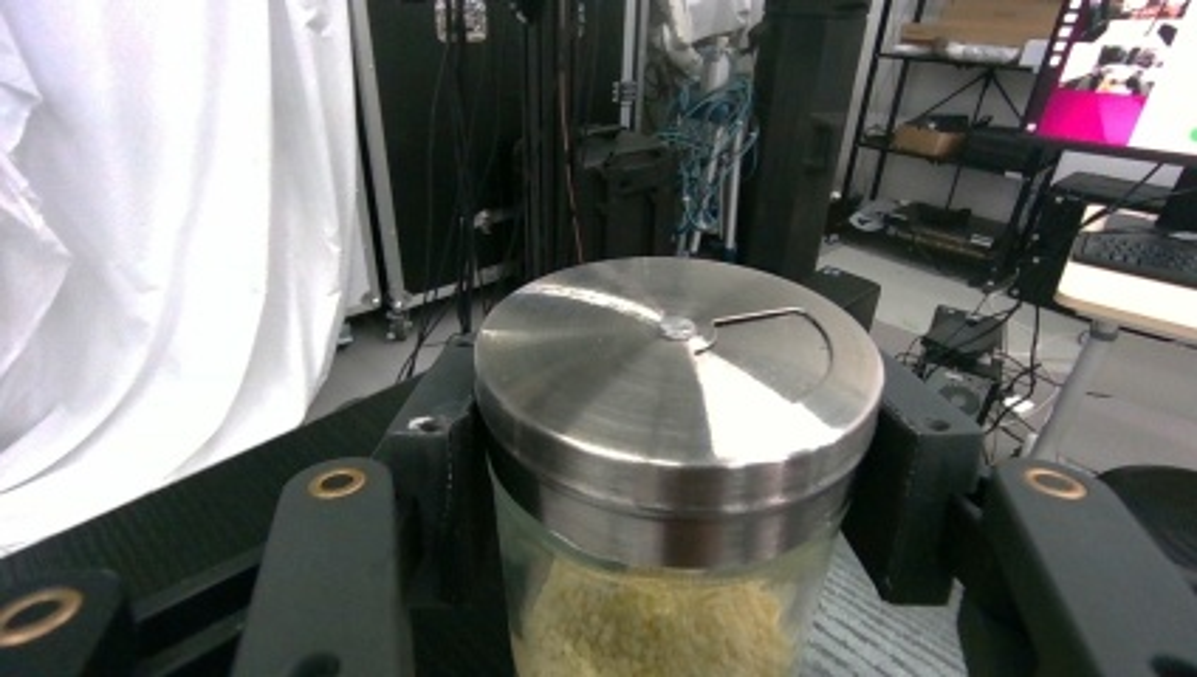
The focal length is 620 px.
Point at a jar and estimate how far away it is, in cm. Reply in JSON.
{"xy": [678, 387], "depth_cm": 7.1}
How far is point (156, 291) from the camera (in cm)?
139.5
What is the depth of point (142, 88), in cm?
126.6
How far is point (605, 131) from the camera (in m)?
1.966
